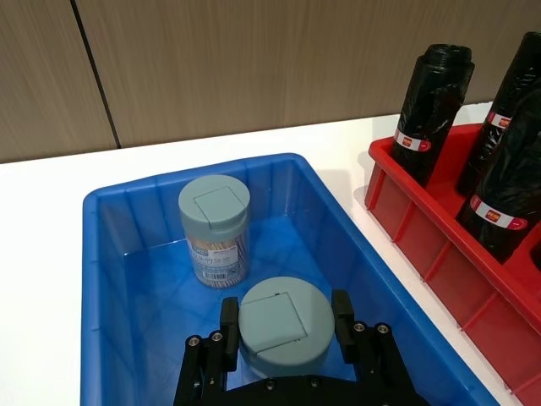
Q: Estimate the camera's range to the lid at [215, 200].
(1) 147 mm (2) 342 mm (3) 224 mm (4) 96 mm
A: (3) 224 mm
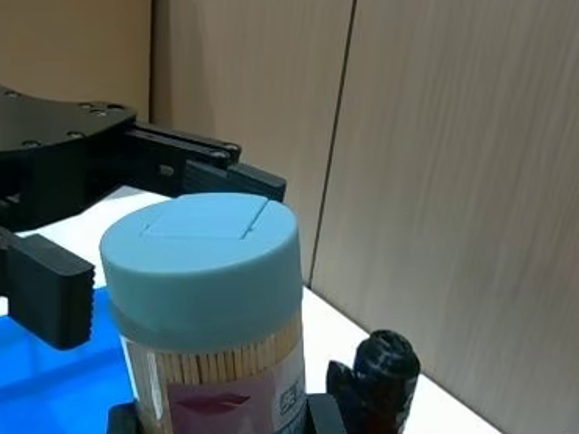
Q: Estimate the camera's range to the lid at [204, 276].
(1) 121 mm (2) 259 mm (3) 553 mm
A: (1) 121 mm
